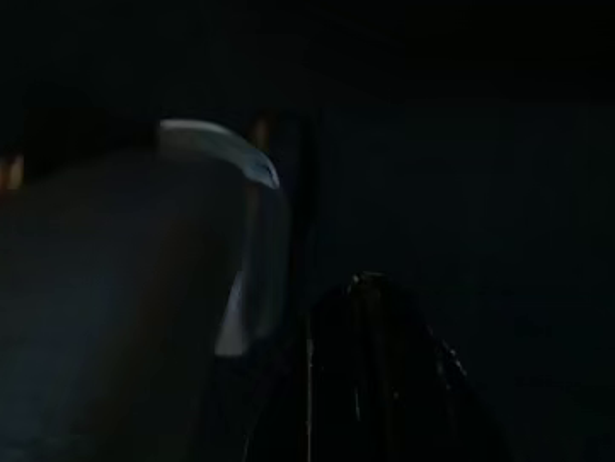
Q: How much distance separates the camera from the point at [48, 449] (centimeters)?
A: Roughly 10.4 centimeters.
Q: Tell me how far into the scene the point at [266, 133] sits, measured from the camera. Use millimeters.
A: Maybe 648 millimeters.
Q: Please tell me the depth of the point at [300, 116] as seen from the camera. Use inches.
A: Around 25.6 inches.
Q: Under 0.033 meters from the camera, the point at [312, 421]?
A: No.
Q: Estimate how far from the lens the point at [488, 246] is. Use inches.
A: 25.9 inches or so.
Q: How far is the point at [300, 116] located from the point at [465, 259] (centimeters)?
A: Straight line: 20.8 centimeters.
